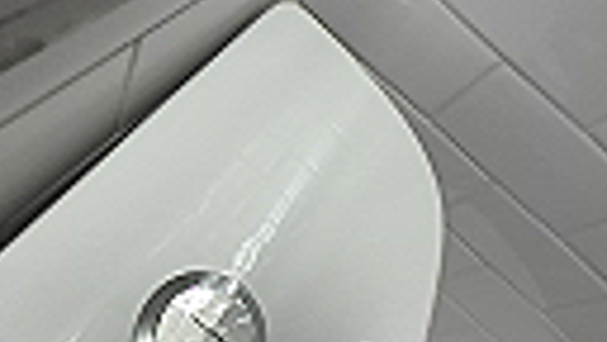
Does the round chrome flush button at [196, 334] sit beyond the 45 cm mark from the camera?
1: Yes
2: No
2
Does the surface at [391, 59] lie farther from the camera than the surface at [419, 311]?
1: No
2: Yes
2
i need the depth for the surface at [26, 216]
1: 14 cm
2: 22 cm
2
Which one is farther, camera-wise: the surface at [348, 301] or the surface at [111, 49]?
1: the surface at [111, 49]
2: the surface at [348, 301]
2
